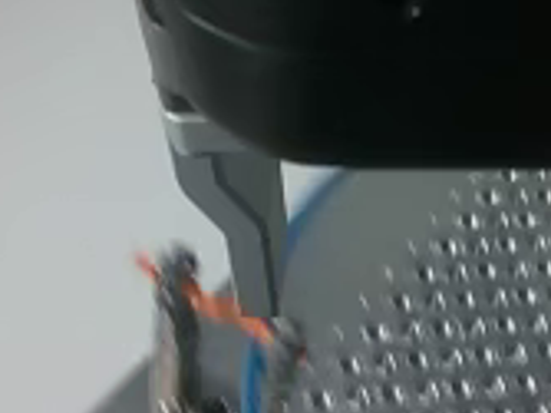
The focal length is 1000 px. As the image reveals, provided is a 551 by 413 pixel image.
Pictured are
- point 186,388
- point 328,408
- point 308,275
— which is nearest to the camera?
point 186,388

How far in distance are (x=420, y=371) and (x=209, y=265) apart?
96 mm

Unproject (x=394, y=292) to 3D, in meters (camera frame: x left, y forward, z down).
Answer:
(-0.049, 0.415, 0.036)

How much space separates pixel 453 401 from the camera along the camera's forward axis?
0.382 meters

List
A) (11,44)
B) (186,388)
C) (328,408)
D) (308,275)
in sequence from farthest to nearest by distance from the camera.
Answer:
1. (11,44)
2. (308,275)
3. (328,408)
4. (186,388)

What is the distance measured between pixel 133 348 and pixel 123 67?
161 mm

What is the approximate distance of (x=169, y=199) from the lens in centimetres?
43.6

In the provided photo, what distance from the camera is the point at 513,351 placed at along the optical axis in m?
0.403

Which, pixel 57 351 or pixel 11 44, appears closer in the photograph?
pixel 57 351

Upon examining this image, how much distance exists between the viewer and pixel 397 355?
0.394 metres

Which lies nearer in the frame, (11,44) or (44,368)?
(44,368)

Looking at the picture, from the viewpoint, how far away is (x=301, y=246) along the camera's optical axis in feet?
1.397

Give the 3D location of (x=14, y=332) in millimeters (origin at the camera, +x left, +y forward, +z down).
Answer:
(96, 384, 47)

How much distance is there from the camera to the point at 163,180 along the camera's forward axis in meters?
0.443

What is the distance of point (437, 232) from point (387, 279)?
0.037 m

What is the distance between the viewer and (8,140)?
0.448 metres

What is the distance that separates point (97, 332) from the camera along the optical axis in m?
0.387

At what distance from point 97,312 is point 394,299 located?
0.119 m

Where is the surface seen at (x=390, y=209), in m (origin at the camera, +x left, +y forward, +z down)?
(-0.052, 0.446, 0.001)

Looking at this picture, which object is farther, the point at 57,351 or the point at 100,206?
the point at 100,206

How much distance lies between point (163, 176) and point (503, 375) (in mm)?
169

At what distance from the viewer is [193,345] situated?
218mm

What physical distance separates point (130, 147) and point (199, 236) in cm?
5.8
